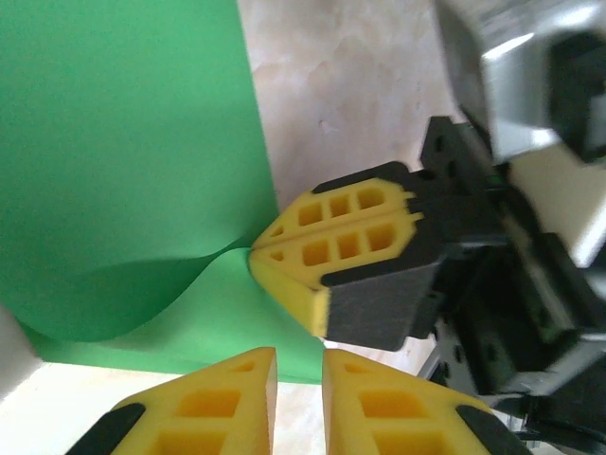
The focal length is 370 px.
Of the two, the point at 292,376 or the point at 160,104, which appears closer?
the point at 160,104

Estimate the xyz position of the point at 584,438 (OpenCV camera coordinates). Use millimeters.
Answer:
(232, 167, 298)

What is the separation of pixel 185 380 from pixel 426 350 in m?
0.297

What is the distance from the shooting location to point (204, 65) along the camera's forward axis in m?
0.127

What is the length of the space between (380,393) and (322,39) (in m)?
0.161

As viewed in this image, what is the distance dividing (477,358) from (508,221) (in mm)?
49

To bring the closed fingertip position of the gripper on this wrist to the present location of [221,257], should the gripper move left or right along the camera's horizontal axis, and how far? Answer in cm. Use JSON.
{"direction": "left", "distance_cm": 2.9}

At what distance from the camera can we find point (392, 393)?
0.071m

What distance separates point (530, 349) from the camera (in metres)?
0.112

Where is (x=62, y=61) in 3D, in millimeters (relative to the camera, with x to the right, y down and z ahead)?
(-60, -43, 94)

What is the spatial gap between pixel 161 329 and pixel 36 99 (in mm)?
75

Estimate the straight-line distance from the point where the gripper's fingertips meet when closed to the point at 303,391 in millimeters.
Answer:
107

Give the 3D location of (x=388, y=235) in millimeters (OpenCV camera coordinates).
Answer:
(31, 2, 127)

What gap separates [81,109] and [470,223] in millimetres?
118

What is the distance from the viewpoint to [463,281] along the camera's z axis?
12.9 centimetres

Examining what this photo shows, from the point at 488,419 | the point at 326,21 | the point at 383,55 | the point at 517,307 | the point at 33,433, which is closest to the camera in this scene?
the point at 488,419

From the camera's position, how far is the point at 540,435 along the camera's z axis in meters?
0.321

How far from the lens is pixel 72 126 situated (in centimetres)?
9.7

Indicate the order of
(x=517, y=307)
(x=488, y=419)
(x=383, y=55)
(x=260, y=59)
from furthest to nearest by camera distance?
1. (x=383, y=55)
2. (x=260, y=59)
3. (x=517, y=307)
4. (x=488, y=419)

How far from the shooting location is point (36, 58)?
3.54 inches

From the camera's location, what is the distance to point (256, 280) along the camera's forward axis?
151 millimetres

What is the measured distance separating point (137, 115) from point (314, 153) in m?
0.089

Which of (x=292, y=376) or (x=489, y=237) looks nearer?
(x=489, y=237)

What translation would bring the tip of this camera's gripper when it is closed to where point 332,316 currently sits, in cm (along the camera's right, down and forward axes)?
(1.2, -0.5, 3.6)

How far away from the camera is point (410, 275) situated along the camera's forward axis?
0.114 m

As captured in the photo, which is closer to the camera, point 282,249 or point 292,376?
point 282,249

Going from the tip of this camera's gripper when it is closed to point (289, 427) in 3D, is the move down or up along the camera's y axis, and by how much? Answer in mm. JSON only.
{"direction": "down", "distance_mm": 63}
